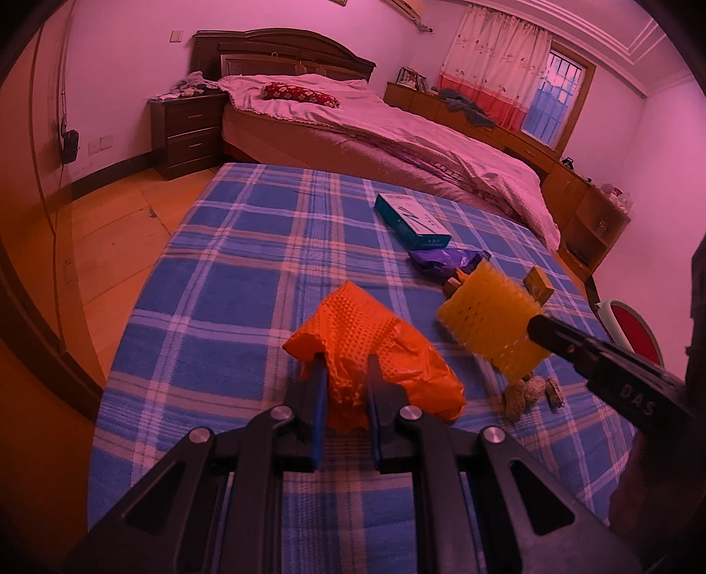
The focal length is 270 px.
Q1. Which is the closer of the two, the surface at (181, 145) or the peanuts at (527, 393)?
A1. the peanuts at (527, 393)

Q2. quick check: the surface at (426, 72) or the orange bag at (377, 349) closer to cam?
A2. the orange bag at (377, 349)

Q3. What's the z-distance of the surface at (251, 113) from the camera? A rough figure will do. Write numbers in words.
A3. one thousand one hundred fifty-nine millimetres

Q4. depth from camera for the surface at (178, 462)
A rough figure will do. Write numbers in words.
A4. fifty millimetres

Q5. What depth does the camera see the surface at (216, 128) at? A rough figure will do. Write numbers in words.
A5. one thousand three hundred seven millimetres

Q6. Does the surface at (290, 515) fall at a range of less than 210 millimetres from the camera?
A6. yes

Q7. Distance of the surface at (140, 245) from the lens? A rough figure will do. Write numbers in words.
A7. eight hundred ninety-two millimetres

